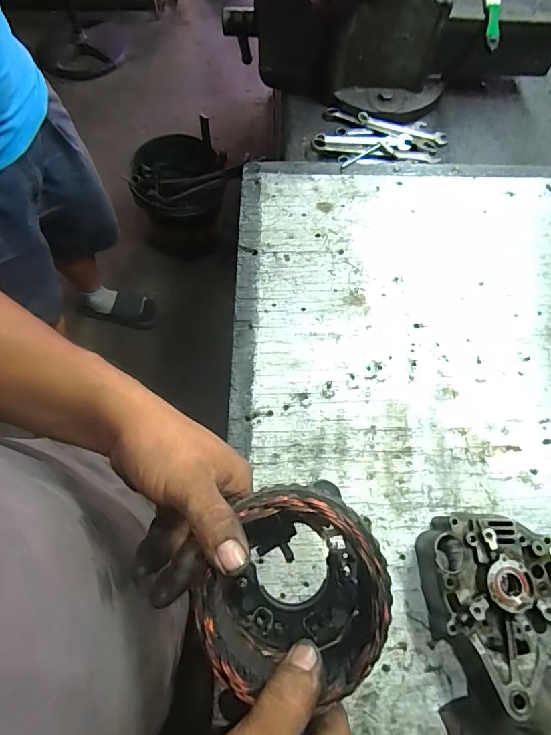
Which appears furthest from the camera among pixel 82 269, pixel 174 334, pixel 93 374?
pixel 174 334

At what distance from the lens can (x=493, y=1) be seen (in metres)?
0.687

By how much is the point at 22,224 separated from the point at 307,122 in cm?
58.9

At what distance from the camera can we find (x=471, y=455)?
55.3cm

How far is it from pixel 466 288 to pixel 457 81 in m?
0.492

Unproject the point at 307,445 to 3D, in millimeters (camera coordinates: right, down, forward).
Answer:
(39, 93, 554)

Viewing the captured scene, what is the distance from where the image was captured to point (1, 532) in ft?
0.816

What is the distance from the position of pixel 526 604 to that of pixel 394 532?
0.138 m

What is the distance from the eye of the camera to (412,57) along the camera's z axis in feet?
2.377

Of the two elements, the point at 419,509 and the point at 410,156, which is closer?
the point at 419,509

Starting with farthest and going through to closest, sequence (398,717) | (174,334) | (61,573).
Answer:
(174,334), (398,717), (61,573)

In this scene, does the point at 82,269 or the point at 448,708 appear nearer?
the point at 448,708

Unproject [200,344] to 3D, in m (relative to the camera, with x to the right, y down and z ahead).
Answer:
(-0.267, -0.091, 1.553)

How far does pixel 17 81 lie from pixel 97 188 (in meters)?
0.345

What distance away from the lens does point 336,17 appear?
667mm

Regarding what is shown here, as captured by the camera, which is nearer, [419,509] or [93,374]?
[93,374]

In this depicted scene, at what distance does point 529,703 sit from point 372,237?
1.851ft

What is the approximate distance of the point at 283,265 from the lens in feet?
2.108

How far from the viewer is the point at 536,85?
847 mm

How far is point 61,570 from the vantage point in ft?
0.919

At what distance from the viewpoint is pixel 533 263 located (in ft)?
2.137

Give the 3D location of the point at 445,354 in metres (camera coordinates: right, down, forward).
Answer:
(0.234, -0.022, 0.600)

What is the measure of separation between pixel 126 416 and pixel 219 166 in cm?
124.7
